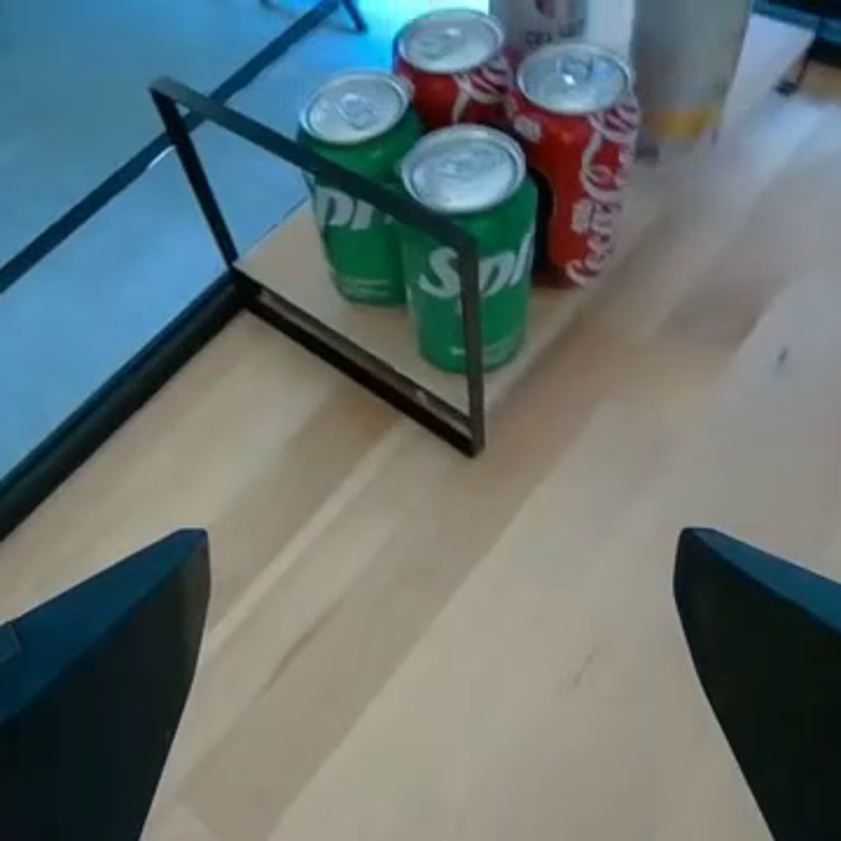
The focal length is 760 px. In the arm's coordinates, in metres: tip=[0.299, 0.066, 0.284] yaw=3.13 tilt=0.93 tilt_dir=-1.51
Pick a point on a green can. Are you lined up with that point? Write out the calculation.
Green can: at (360, 124)
Spot straight below the gripper: (455, 809)
Error right in the image ~ -0.024 m
Error up in the image ~ 0.275 m
Image right, in the arm's axes = (cos(yaw), sin(yaw)) = (cos(3.13), sin(3.13)) = (-1.000, 0.012)
Image up, in the arm's axes = (-sin(yaw), cos(yaw)) = (-0.012, -1.000)
Move = error right * image right + error up * image up = -0.024 * (-1.000, 0.012) + 0.275 * (-0.012, -1.000) = (0.021, -0.275) m
New position = tip + move = (0.299, 0.066) + (0.021, -0.275) = (0.320, -0.209) m
Length of the move = sqrt(0.021**2 + (-0.275)**2) = 0.276 m
Lined up (within 0.02 m)? 0.276 >= 0.02, so no
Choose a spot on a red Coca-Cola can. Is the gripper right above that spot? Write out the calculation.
Red Coca-Cola can: at (454, 61)
Spot straight below the gripper: (455, 809)
Error right in the image ~ 0.022 m
Error up in the image ~ 0.313 m
Image right, in the arm's axes = (cos(yaw), sin(yaw)) = (cos(3.13), sin(3.13)) = (-1.000, 0.012)
Image up, in the arm's axes = (-sin(yaw), cos(yaw)) = (-0.012, -1.000)
Move = error right * image right + error up * image up = 0.022 * (-1.000, 0.012) + 0.313 * (-0.012, -1.000) = (-0.026, -0.313) m
New position = tip + move = (0.299, 0.066) + (-0.026, -0.313) = (0.273, -0.247) m
Length of the move = sqrt((-0.026)**2 + (-0.313)**2) = 0.314 m
Lined up (within 0.02 m)? 0.314 >= 0.02, so no
